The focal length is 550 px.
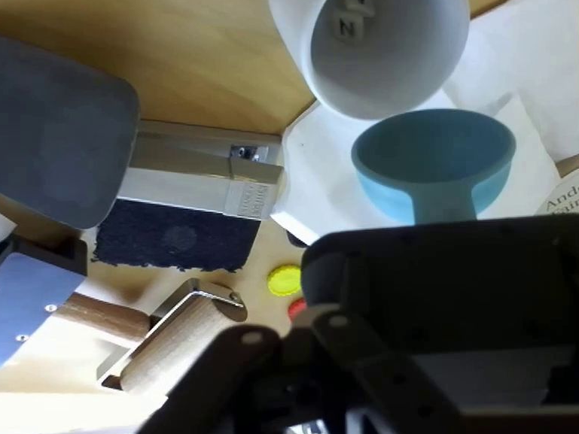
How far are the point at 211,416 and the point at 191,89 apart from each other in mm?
279

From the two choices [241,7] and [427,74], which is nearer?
[427,74]

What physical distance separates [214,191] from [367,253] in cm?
19.8

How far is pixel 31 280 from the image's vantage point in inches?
13.98

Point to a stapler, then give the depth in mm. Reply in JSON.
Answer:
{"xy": [199, 189], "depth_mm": 336}

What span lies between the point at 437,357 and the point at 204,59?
25.9 centimetres

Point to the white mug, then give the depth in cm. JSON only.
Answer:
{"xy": [369, 38], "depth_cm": 30.4}

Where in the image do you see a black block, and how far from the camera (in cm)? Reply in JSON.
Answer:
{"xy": [459, 280], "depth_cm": 14.0}

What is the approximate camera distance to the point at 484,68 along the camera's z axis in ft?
1.268

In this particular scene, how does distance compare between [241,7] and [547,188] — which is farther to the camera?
[547,188]

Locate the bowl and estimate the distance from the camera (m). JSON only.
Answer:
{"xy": [434, 162], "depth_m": 0.204}

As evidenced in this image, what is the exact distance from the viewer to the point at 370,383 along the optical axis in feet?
0.304

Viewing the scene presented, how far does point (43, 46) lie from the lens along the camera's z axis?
311 mm

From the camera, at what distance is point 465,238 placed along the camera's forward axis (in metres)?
0.150

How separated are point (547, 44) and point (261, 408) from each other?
37.4 cm

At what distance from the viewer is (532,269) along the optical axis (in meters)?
0.139

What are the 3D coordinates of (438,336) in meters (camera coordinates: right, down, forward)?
(0.036, 0.029, 0.129)

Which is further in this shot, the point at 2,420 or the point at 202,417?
the point at 2,420

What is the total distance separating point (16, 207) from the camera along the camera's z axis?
1.193 ft

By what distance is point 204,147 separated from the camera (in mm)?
357

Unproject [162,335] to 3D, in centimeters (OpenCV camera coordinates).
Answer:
(-9.8, 9.3, 44.8)
